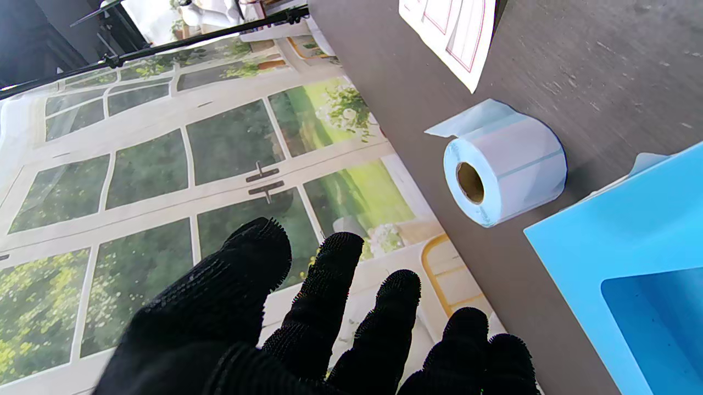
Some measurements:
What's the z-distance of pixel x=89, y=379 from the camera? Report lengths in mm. About 409 millimetres
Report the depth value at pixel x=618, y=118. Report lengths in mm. About 187 millimetres
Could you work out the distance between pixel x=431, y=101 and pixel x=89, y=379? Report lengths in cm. About 60.6 centimetres
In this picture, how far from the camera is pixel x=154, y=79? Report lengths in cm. About 83.0 centimetres
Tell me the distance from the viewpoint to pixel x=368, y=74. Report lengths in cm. About 60.2 centimetres
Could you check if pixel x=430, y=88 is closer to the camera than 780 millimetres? Yes
